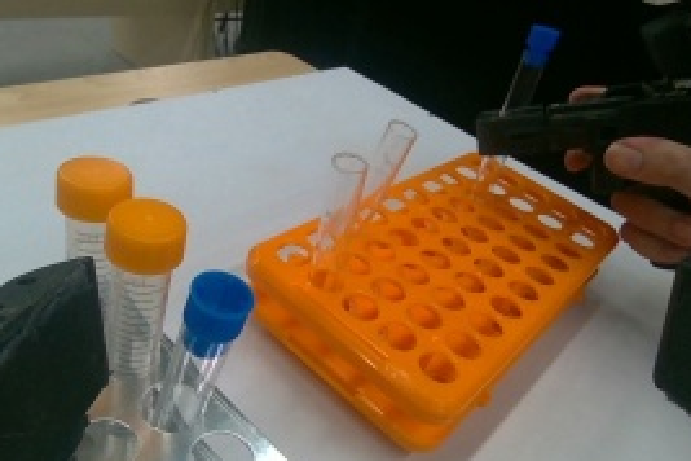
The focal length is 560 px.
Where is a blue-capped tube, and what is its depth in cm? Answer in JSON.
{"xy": [218, 296], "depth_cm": 13.9}
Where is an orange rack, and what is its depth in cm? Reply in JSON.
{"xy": [472, 262], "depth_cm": 31.3}
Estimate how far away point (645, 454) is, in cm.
29.6
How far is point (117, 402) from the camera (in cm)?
16.5
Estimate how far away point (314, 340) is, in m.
0.273
